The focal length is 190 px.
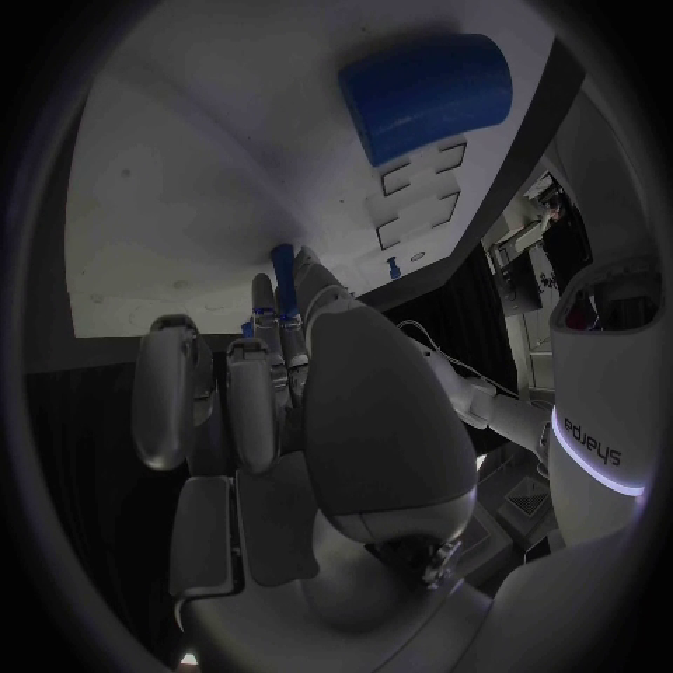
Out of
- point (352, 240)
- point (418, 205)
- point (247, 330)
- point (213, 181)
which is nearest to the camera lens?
point (213, 181)

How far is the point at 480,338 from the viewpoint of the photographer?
1189mm

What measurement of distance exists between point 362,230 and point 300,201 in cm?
6.8

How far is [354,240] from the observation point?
0.526 ft

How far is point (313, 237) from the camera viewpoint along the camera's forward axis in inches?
5.31

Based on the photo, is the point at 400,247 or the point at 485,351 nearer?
the point at 400,247

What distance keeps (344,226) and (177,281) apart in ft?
0.415

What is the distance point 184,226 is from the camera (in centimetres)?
7.0

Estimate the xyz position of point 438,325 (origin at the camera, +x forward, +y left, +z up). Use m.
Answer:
(1.358, -0.854, 0.060)

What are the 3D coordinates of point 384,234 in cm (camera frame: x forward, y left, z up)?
(13.5, -4.2, 6.2)

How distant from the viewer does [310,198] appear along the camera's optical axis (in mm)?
100

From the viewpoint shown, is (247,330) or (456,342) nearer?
(247,330)

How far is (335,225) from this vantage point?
13.2cm

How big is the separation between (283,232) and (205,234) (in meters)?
0.049

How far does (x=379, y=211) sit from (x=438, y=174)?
0.045m

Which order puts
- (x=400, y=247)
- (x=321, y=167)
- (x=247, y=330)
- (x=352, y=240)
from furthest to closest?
(x=247, y=330) → (x=400, y=247) → (x=352, y=240) → (x=321, y=167)

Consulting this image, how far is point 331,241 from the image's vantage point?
15.1 centimetres

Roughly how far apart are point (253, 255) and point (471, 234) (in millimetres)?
325

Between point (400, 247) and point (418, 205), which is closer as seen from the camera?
point (418, 205)

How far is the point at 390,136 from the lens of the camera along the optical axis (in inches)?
1.85

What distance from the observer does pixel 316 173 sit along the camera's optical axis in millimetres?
85

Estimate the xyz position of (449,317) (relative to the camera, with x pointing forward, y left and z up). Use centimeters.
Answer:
(131.0, -93.3, 11.2)

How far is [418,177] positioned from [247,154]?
3.79 inches
